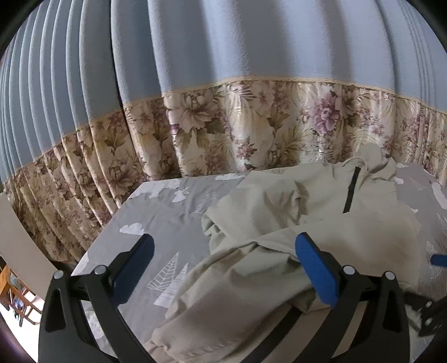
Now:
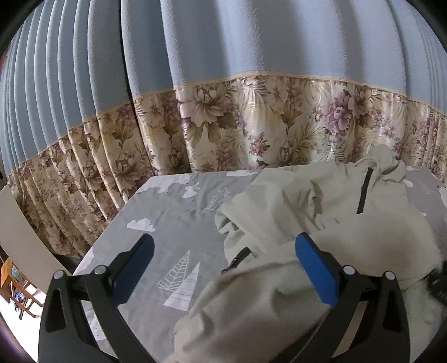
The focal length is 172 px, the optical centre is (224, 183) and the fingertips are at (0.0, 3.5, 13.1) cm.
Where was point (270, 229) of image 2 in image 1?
[249, 230]
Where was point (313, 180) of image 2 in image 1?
[298, 181]
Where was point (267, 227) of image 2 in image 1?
[246, 229]
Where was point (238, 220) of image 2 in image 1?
[220, 222]
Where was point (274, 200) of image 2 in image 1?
[255, 203]
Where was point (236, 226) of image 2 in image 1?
[218, 228]
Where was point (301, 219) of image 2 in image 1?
[283, 221]
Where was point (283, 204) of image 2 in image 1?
[264, 206]
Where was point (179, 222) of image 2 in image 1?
[169, 225]
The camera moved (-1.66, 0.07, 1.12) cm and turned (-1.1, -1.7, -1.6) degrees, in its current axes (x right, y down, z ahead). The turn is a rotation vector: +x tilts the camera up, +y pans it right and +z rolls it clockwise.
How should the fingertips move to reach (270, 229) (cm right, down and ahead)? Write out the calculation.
In image 1: (249, 230)
Lens distortion: too large to triangulate
Depth by eye ≈ 17.8 cm
Right of the camera ≈ 5.1 cm
Down from the camera ≈ 5.1 cm
From the fingertips = (right, down, depth) - fingertips = (5.1, 5.1, 17.8) - (0.0, 3.5, 13.1) = (5.1, 1.6, 4.7) cm
If I closed now, would that point be between the fingertips? no
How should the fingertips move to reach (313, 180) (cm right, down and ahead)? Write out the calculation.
In image 1: (298, 181)
Lens distortion: small
With the camera's turn undone = (298, 181) rotated by (1.1, 1.7, 1.6) degrees = (304, 180)
Parallax in x = 304 - 313 = -9 px, too small to triangulate
Depth by eye ≈ 31.7 cm
Right of the camera ≈ 18.2 cm
Down from the camera ≈ -0.5 cm
From the fingertips = (right, down, depth) - fingertips = (18.2, -0.5, 31.7) - (0.0, 3.5, 13.1) = (18.2, -4.0, 18.6) cm
If I closed now, would that point be between the fingertips? no
